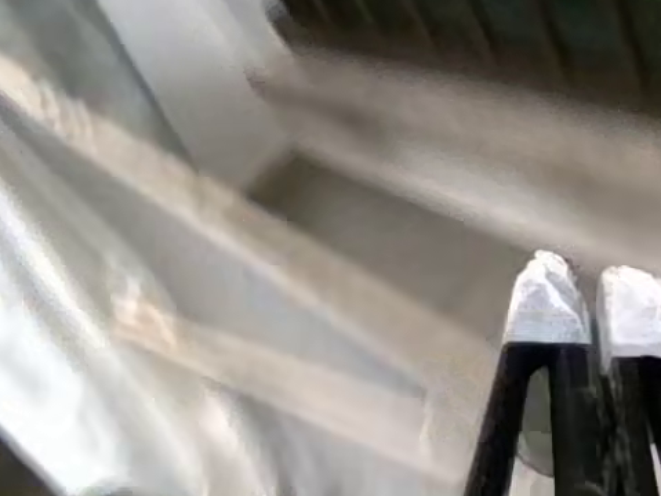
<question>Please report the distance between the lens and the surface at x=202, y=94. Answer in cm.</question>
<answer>Roughly 165.9 centimetres.</answer>
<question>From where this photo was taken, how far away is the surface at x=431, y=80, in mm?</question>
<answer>Roughly 1297 millimetres.</answer>
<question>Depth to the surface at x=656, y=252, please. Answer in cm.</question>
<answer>Roughly 101.8 centimetres.</answer>
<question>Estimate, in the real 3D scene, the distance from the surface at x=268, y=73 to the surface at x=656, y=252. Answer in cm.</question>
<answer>Roughly 82.8 centimetres.</answer>
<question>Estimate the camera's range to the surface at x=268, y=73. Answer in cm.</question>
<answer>Roughly 162.0 centimetres.</answer>
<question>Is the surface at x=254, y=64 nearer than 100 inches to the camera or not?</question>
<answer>Yep.</answer>
